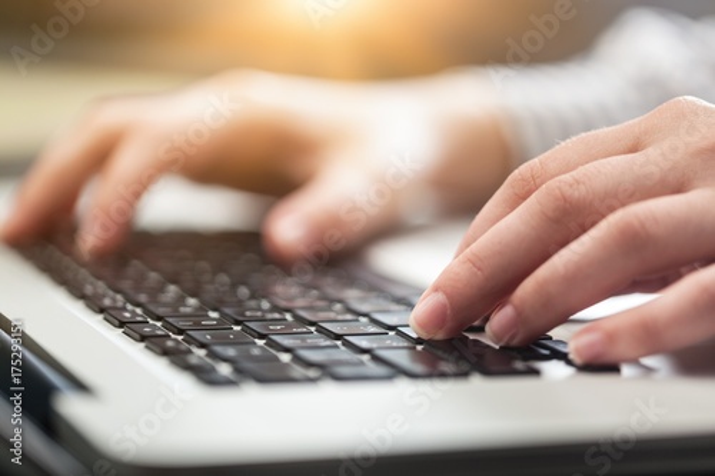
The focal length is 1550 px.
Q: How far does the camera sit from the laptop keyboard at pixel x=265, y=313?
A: 18.4 in
